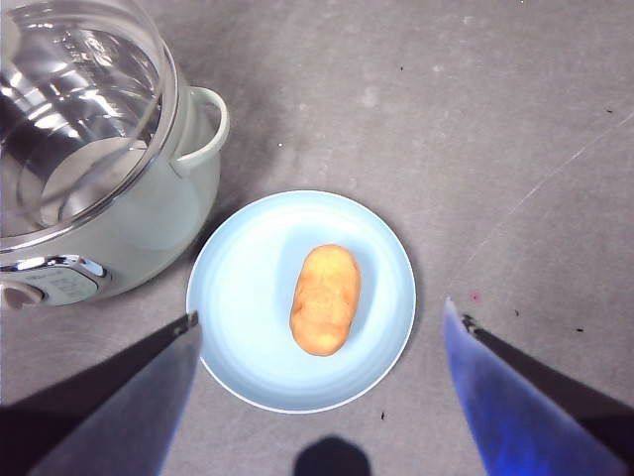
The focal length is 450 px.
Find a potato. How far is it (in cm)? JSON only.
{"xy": [329, 282], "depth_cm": 35.5}
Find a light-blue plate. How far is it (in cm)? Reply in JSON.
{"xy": [248, 267], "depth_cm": 41.8}
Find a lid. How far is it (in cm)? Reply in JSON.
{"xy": [84, 63], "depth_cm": 41.2}
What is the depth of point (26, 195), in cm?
42.7
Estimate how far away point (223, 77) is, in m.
0.516
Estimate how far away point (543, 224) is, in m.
0.426
